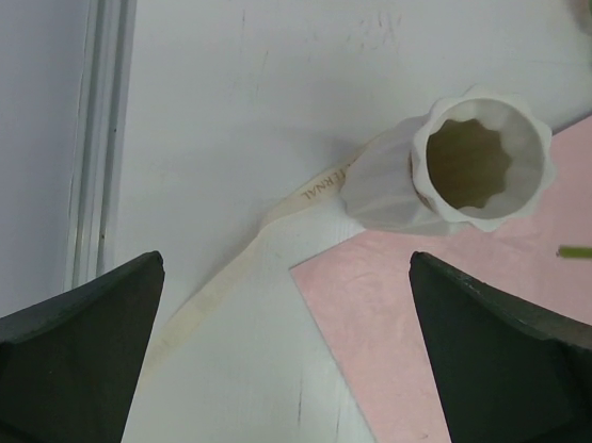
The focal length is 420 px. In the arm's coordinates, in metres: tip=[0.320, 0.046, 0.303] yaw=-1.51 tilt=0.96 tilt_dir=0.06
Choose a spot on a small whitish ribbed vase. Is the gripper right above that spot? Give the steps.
Small whitish ribbed vase: pixel (465, 152)
Where the gripper would land: (287, 248)
Gap right in the picture ≈ 0.103 m
Gap up in the picture ≈ 0.058 m
Picture right, in the arm's axes = (cos(yaw), sin(yaw)) = (cos(-1.51), sin(-1.51)) = (0.061, -0.998)
Picture up, in the arm's axes = (-sin(yaw), cos(yaw)) = (0.998, 0.061)
Move = gap right · picture right + gap up · picture up = 0.103 · (0.061, -0.998) + 0.058 · (0.998, 0.061) = (0.064, -0.099) m
Goal = tip + move = (0.320, 0.046) + (0.064, -0.099) = (0.384, -0.053) m
Distance to move = √(0.064² + (-0.099)²) = 0.118 m
Lined up (within 0.02 m)? 0.118 ≥ 0.02, so no
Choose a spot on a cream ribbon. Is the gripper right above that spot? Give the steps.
Cream ribbon: pixel (321, 187)
Where the gripper would land: (287, 248)
Gap right in the picture ≈ 0.036 m
Gap up in the picture ≈ 0.063 m
Picture right, in the arm's axes = (cos(yaw), sin(yaw)) = (cos(-1.51), sin(-1.51)) = (0.061, -0.998)
Picture up, in the arm's axes = (-sin(yaw), cos(yaw)) = (0.998, 0.061)
Move = gap right · picture right + gap up · picture up = 0.036 · (0.061, -0.998) + 0.063 · (0.998, 0.061) = (0.065, -0.032) m
Goal = tip + move = (0.320, 0.046) + (0.065, -0.032) = (0.385, 0.014) m
Distance to move = √(0.065² + (-0.032)²) = 0.072 m
Lined up (within 0.02 m)? 0.072 ≥ 0.02, so no
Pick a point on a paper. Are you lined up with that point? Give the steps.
Paper: pixel (354, 286)
Where the gripper would land: (287, 248)
Gap right in the picture ≈ 0.070 m
Gap up in the picture ≈ -0.039 m
Picture right, in the arm's axes = (cos(yaw), sin(yaw)) = (cos(-1.51), sin(-1.51)) = (0.061, -0.998)
Picture up, in the arm's axes = (-sin(yaw), cos(yaw)) = (0.998, 0.061)
Move = gap right · picture right + gap up · picture up = 0.070 · (0.061, -0.998) + (-0.039) · (0.998, 0.061) = (-0.035, -0.072) m
Goal = tip + move = (0.320, 0.046) + (-0.035, -0.072) = (0.285, -0.026) m
Distance to move = √((-0.035)² + (-0.072)²) = 0.080 m
Lined up (within 0.02 m)? 0.080 ≥ 0.02, so no
